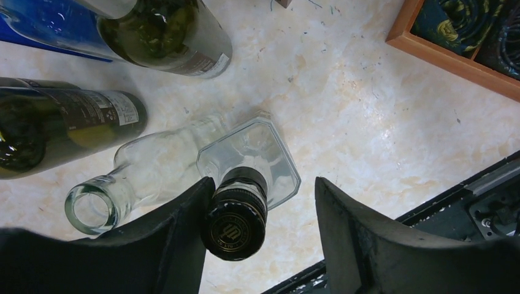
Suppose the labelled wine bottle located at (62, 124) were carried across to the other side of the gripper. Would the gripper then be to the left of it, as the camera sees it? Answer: Yes.
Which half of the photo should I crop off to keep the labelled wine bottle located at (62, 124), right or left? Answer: Right.
